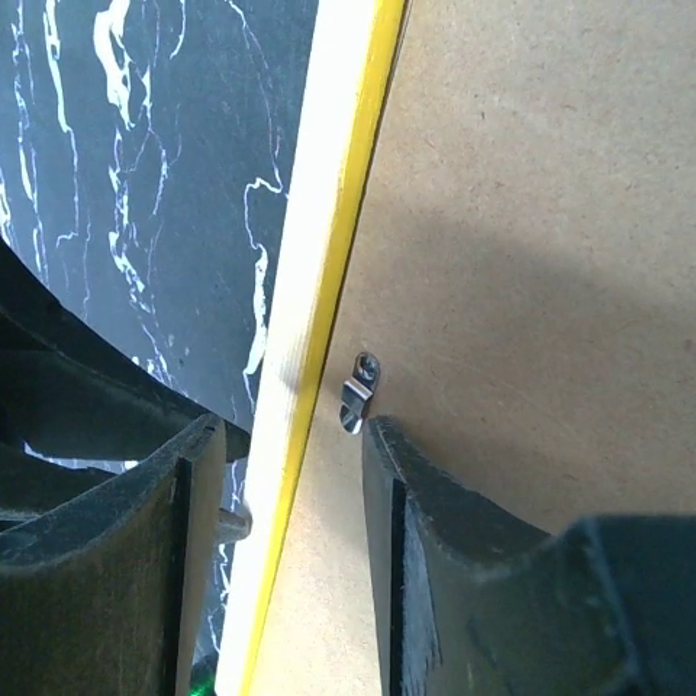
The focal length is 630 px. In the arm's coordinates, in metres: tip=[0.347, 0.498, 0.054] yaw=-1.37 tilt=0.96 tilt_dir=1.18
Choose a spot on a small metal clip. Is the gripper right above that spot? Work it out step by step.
Small metal clip: pixel (366, 370)
Where the gripper would land: (348, 404)
Gap right in the image ≈ 0.005 m
Gap up in the image ≈ 0.011 m
Image right, in the arm's axes = (cos(yaw), sin(yaw)) = (cos(-1.37), sin(-1.37)) = (0.199, -0.980)
Image up, in the arm's axes = (-sin(yaw), cos(yaw)) = (0.980, 0.199)
Move = gap right * image right + gap up * image up = 0.005 * (0.199, -0.980) + 0.011 * (0.980, 0.199) = (0.012, -0.003) m
Goal = tip + move = (0.347, 0.498) + (0.012, -0.003) = (0.359, 0.495) m
Length of the move = sqrt(0.012^2 + (-0.003)^2) = 0.012 m
Lined up (within 0.02 m)? 0.012 < 0.02, so yes
